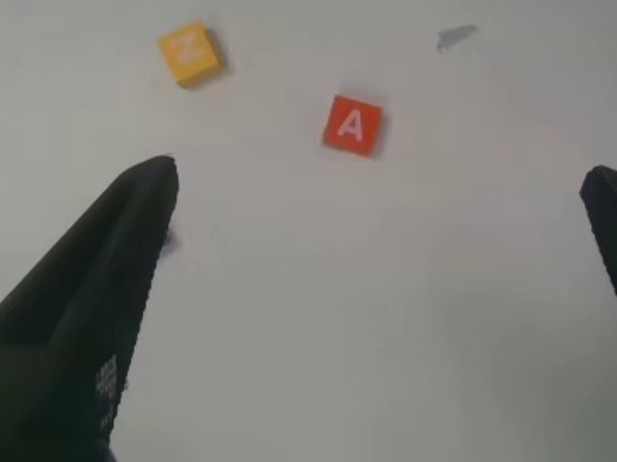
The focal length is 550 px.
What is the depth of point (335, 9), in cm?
34.9
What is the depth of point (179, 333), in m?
0.340
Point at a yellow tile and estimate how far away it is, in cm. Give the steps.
Location: (187, 50)
Edges: (177, 29), (201, 78)
Apparent span = √((201 - 177)² + (78 - 29)²) = 55 px
Actual span ≈ 3.3 cm
Distance = focal length · actual span / apparent span = 550 · 3.3 / 55 = 33.0 cm
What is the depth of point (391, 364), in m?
0.341
